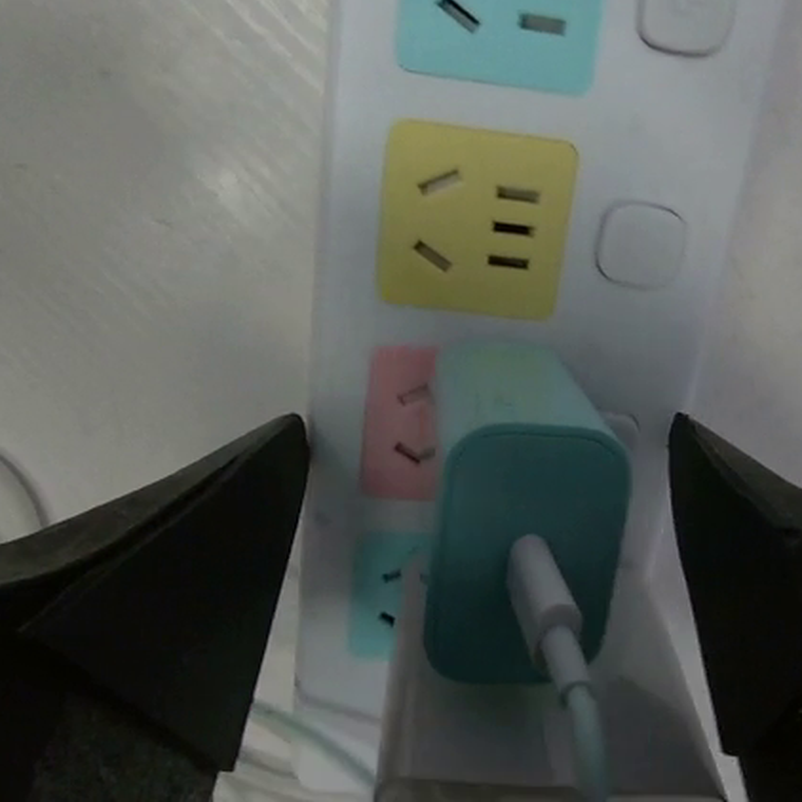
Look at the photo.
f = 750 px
> Scanning the photo from its left edge to its right, does the centre come before or after the power strip?
before
> Would the power strip get closer to the centre if the camera's view shifted left?
no
> To drag a selection box from the center of the teal plug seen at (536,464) to the center of the power strip in top-origin pixel coordinates, would the y displacement be negative or positive?
negative
> Suppose the image is mirrored so that its left and right trade places. Is the teal plug then on the left or right side?
left
> A horizontal line sweeps up the photo from the bottom edge. Which of the power strip or the teal plug does it touch first?
the teal plug
> Measuring x from the photo's centre, increasing to the right, is the teal plug's horizontal error positive or negative?
positive
